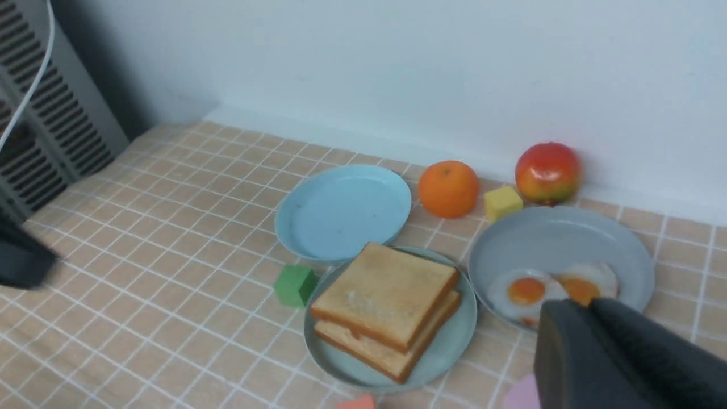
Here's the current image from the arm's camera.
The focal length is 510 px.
> whats closer to the camera the sandwich located at x=386, y=292 or the spot at pixel x=196, y=75
Use a full sentence.
Out of the sandwich located at x=386, y=292 and the spot at pixel x=196, y=75, closest to the camera is the sandwich located at x=386, y=292.
> i need the depth for the spot at pixel x=514, y=357
Use a full sentence.
The spot at pixel x=514, y=357 is at a depth of 50.2 cm.
> Give me the range from the camera to the spot at pixel x=214, y=161. Use a full sentence.
Looking through the camera, the spot at pixel x=214, y=161 is about 87.1 cm away.
> I'd like the distance from the camera to the spot at pixel x=415, y=374. Use a full sentence.
Measured from the camera, the spot at pixel x=415, y=374 is 50.7 cm away.
> Which one is closer up, the spot at pixel x=140, y=360 or the spot at pixel x=114, y=292? Use a full sentence.
Checking the spot at pixel x=140, y=360 against the spot at pixel x=114, y=292, the one with less depth is the spot at pixel x=140, y=360.
> Estimate the true distance between the sandwich located at x=386, y=292 and the spot at pixel x=196, y=75. Use a full sentence.
As the crow flies, the sandwich located at x=386, y=292 to the spot at pixel x=196, y=75 is 68.9 cm.
